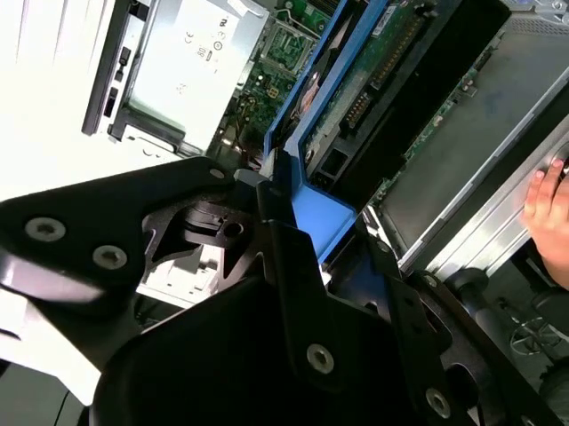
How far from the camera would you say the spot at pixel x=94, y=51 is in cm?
42.1 cm
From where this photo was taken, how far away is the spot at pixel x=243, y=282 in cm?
8.5 cm
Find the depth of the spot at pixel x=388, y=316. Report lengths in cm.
9.2 cm
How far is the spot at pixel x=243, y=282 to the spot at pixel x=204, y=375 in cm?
2.7 cm
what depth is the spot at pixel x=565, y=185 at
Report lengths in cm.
48.3 cm
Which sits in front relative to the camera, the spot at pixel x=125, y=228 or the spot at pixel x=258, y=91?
the spot at pixel x=125, y=228
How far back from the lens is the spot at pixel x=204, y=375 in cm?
6.0 cm
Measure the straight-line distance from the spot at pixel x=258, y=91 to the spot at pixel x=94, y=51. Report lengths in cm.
20.3 cm
